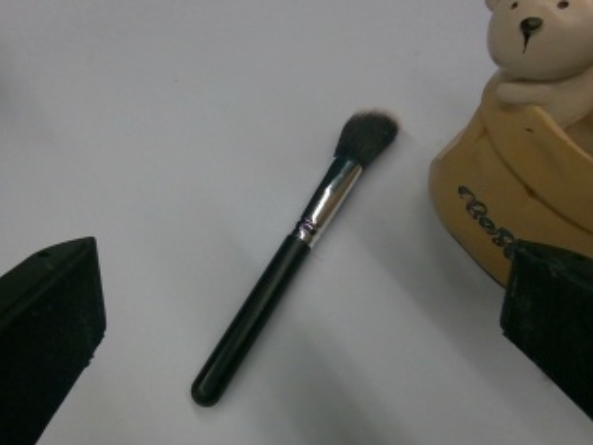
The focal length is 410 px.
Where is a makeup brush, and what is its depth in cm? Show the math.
Location: (292, 254)
Edges: (191, 397), (381, 114)
Apparent size = sqrt((381 - 191)^2 + (397 - 114)^2) = 341 px
True size ≈ 14.7 cm
Depth = focal length * true size / apparent size = 410 * 14.7 / 341 = 17.7 cm
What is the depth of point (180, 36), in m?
0.26
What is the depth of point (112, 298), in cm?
18.2
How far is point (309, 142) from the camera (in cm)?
20.8
